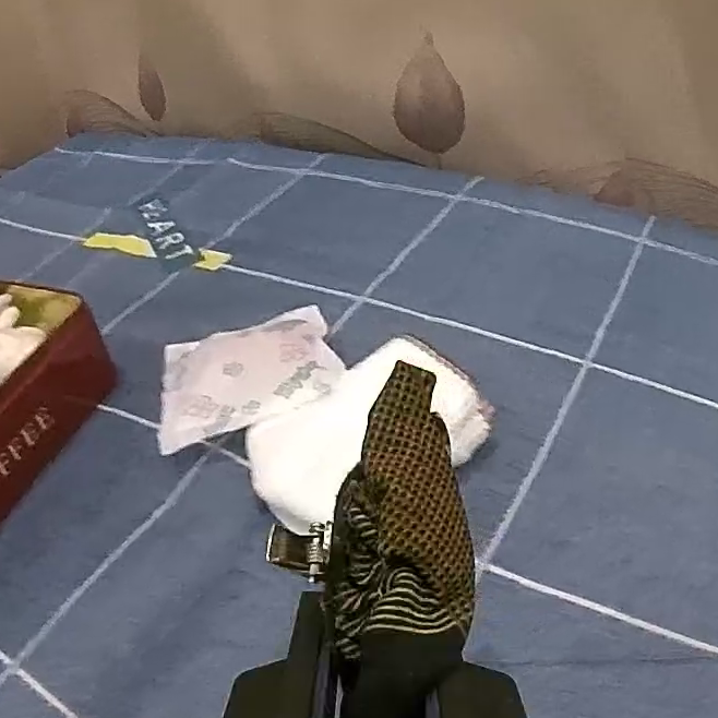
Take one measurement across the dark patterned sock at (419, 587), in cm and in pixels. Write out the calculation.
Real span ≈ 2.5 cm
Edge pixels: (324, 587), (475, 587)
Apparent span = 475 - 324 = 151 px
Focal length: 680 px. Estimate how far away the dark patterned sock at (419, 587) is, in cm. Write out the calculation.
Distance = focal length * real span / apparent span = 680 * 2.5 / 151 = 11.3 cm
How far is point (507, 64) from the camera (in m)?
0.39
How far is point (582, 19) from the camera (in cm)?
33.8
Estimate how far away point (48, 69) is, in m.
0.57
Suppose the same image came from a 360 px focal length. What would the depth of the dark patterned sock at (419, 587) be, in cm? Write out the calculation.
Distance = focal length * real span / apparent span = 360 * 2.5 / 151 = 6.0 cm
